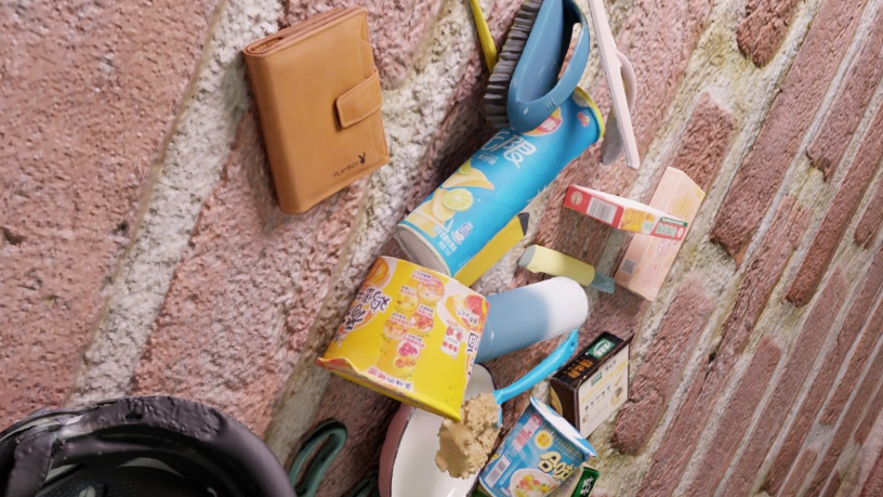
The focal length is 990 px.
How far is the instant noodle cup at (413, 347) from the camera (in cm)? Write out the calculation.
Edge pixels: (316, 359), (460, 417)
True size across the line of sight ≈ 13.6 cm
Apparent size = sqrt((460 - 316)^2 + (417 - 359)^2) = 155 px
Distance = focal length * true size / apparent size = 990 * 13.6 / 155 = 86.9 cm
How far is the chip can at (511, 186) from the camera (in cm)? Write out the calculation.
Edge pixels: (421, 266), (596, 105)
True size across the line of sight ≈ 21.6 cm
Apparent size = sqrt((596 - 421)^2 + (266 - 105)^2) = 238 px
Distance = focal length * true size / apparent size = 990 * 21.6 / 238 = 89.8 cm
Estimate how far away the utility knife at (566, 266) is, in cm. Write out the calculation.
Edge pixels: (521, 256), (614, 282)
True size across the line of sight ≈ 11.2 cm
Apparent size = sqrt((614 - 521)^2 + (282 - 256)^2) = 97 px
Distance = focal length * true size / apparent size = 990 * 11.2 / 97 = 114.3 cm
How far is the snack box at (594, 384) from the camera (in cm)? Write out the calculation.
Edge pixels: (554, 407), (631, 339)
True size across the line of sight ≈ 13.1 cm
Apparent size = sqrt((631 - 554)^2 + (407 - 339)^2) = 103 px
Distance = focal length * true size / apparent size = 990 * 13.1 / 103 = 125.9 cm
